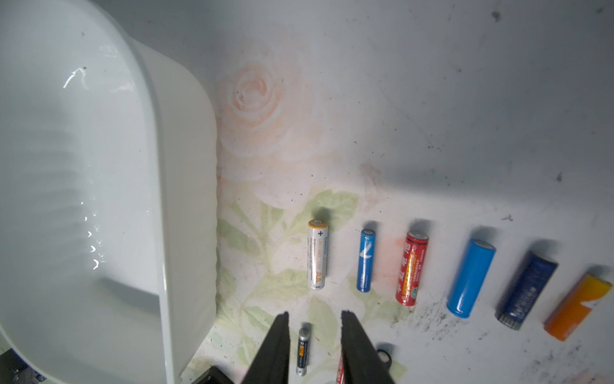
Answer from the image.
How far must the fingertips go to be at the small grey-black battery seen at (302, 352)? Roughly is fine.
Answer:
My estimate: 5 in.
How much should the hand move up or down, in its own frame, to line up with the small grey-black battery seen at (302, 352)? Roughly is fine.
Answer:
Shift 4 in down.
